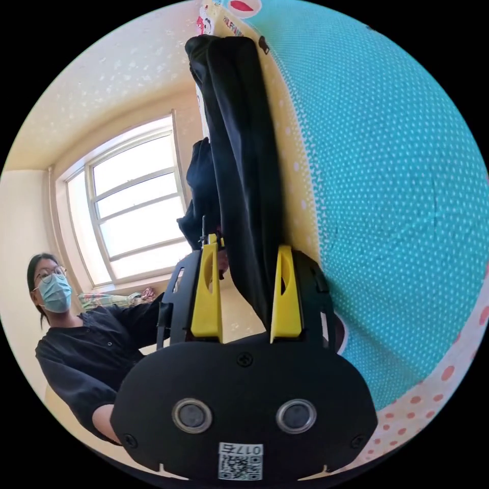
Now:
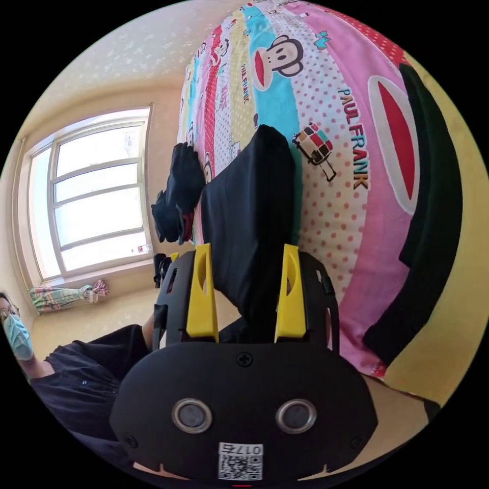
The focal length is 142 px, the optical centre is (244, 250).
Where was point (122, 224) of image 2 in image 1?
[167, 235]
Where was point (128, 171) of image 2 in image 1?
[166, 182]
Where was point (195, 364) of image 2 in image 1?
on the gripper
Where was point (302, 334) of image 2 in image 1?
on the gripper
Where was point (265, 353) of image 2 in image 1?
on the gripper
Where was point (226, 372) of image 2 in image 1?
on the gripper
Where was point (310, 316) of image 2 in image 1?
on the gripper
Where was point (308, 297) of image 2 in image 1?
on the gripper
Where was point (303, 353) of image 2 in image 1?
on the gripper
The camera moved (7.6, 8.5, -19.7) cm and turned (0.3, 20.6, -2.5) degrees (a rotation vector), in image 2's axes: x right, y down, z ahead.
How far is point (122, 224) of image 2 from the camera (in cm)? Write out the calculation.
In image 1: (167, 235)
Lens distortion: too large to triangulate
Estimated depth ≈ 133.8 cm
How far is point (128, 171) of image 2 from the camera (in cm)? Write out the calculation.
In image 1: (166, 182)
Lens distortion: too large to triangulate
Estimated depth ≈ 117.6 cm
